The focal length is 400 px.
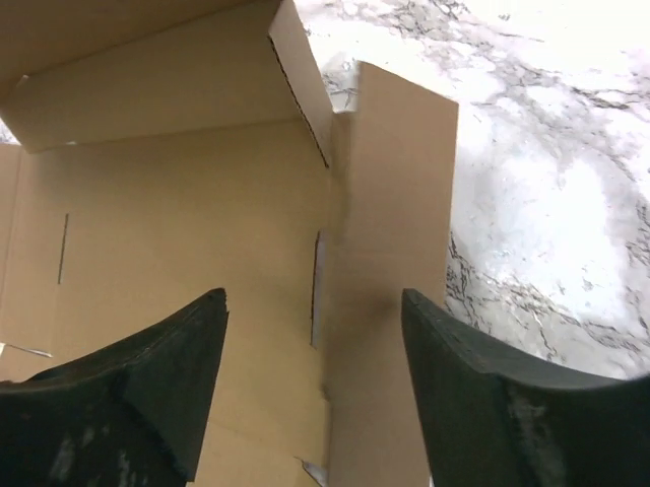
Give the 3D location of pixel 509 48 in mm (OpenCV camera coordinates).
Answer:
(111, -122, 241)

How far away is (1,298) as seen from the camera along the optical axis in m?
0.36

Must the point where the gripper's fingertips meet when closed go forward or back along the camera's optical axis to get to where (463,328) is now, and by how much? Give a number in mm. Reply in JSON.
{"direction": "back", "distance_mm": 48}

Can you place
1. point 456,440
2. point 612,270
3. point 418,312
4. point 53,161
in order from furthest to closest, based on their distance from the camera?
point 53,161
point 612,270
point 418,312
point 456,440

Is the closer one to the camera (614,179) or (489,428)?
(489,428)

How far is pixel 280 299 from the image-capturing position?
22.5 cm

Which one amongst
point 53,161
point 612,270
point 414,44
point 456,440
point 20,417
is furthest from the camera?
point 53,161

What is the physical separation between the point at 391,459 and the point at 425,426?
59 millimetres

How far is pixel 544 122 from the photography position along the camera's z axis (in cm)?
23.3

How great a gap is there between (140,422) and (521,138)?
0.24m

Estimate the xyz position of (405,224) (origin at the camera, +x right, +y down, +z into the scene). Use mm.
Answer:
(31, -9, 160)

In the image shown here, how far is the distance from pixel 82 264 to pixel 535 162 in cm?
33.1

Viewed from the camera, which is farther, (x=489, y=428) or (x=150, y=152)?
(x=150, y=152)

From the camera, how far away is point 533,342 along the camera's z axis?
227 mm

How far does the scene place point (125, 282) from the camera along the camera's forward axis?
0.29 m

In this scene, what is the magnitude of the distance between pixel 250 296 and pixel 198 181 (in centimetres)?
8.1

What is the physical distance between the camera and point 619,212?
21.9 centimetres

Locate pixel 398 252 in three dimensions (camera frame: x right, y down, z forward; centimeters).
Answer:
(2.8, 0.2, 15.9)

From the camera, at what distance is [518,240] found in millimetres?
233

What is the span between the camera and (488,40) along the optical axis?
0.805 ft

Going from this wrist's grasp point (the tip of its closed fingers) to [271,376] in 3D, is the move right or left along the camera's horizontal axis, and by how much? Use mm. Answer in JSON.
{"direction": "left", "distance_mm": 27}

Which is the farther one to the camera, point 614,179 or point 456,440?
point 614,179

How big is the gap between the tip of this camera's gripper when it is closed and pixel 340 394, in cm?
3.9

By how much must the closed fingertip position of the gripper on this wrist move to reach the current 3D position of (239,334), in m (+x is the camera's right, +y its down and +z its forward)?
(-0.048, 0.034, 0.093)

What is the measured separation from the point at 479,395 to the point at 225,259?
196 mm

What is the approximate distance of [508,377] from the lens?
0.07 metres

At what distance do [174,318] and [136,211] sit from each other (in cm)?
19.8
